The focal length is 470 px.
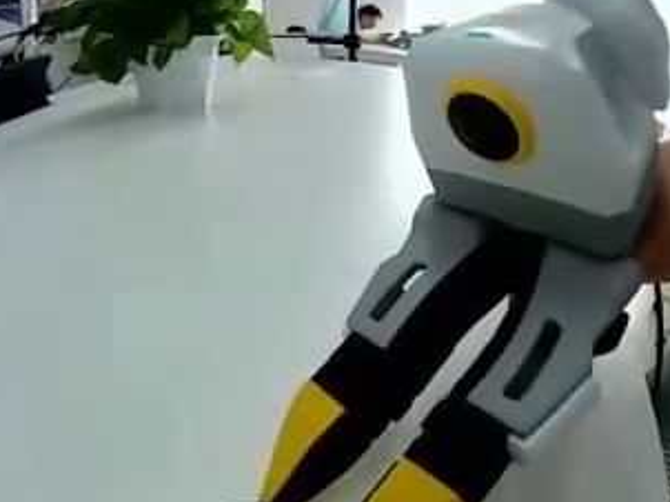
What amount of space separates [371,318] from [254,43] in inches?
25.23

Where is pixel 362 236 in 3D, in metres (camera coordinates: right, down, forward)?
(0.020, -0.011, 0.336)

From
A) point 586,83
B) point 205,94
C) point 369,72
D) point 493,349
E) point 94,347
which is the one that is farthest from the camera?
point 369,72

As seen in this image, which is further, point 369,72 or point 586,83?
point 369,72

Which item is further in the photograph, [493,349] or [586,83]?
[493,349]

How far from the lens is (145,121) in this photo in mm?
667

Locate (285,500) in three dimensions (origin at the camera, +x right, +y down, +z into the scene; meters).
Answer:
(-0.015, 0.080, 0.136)

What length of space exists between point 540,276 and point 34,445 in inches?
7.71

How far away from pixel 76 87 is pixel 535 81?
1375 millimetres

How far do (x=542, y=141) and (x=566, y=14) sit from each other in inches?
1.62

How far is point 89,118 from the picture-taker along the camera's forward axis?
70.8 cm

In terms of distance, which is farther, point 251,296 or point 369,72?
point 369,72

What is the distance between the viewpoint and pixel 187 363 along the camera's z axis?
0.203 meters

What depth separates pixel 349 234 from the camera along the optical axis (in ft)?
1.108

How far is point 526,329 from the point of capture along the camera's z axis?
12.8 cm

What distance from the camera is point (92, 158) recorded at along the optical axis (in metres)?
0.491

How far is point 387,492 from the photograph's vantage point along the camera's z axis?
4.56 inches

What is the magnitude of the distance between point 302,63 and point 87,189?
130.4 cm

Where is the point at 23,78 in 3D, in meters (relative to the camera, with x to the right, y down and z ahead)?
(-0.627, -0.399, 0.792)

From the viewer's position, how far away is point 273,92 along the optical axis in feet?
2.976

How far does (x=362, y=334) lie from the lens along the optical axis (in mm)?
158

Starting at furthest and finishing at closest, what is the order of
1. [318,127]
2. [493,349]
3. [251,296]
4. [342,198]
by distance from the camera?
[318,127] > [342,198] > [251,296] > [493,349]

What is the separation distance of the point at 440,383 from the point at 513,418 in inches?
3.73
